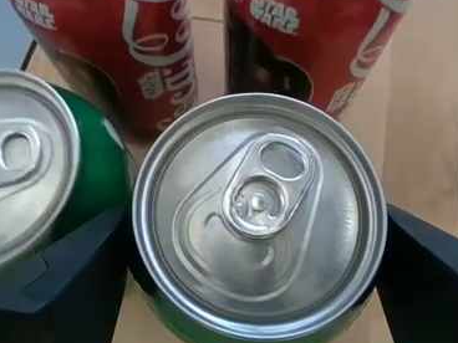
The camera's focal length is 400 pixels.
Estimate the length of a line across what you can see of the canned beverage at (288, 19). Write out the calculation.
Actual size ≈ 5.7 cm
Endpoints: (227, 19), (398, 19)
Size in the image = 398 − 227 = 171 px
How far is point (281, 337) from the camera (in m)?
0.08
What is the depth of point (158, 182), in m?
0.09
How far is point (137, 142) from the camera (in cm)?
22.1
